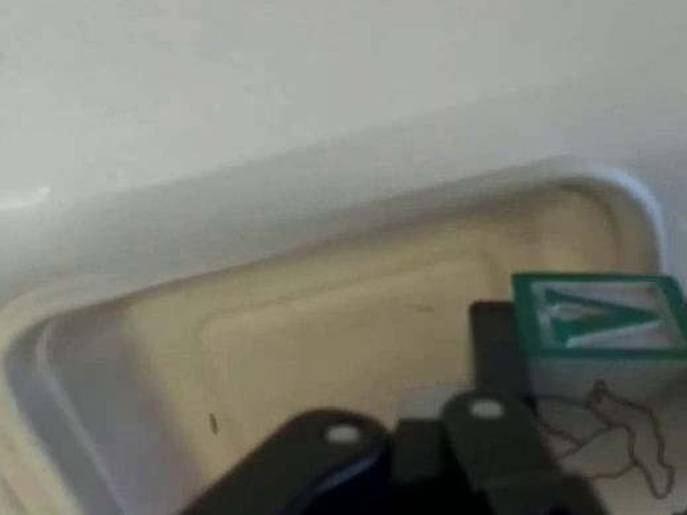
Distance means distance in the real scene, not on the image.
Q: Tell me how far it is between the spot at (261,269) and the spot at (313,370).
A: A straight line from the spot at (261,269) to the spot at (313,370) would be 0.033 m long.
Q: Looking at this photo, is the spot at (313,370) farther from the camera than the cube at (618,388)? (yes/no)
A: Yes
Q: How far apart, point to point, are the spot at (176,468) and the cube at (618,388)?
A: As the crow flies, the spot at (176,468) to the cube at (618,388) is 0.140 m.
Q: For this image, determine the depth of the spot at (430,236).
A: The distance from the camera to the spot at (430,236) is 0.224 m.
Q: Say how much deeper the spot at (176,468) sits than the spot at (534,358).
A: The spot at (176,468) is farther from the camera than the spot at (534,358) by 0.106 m.
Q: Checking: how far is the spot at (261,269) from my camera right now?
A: The distance between the lens and the spot at (261,269) is 0.227 m.
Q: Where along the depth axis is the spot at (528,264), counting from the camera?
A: The spot at (528,264) lies at roughly 0.227 m from the camera.
